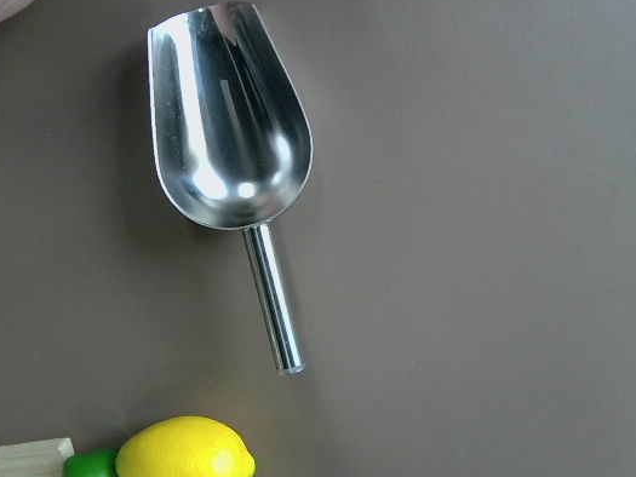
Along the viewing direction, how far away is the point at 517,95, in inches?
14.7 in

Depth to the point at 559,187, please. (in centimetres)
38.2 cm

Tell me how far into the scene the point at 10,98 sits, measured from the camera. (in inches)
15.0 in

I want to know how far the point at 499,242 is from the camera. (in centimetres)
39.0 cm

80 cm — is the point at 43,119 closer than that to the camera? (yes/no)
yes

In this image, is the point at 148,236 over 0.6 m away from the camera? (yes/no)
no

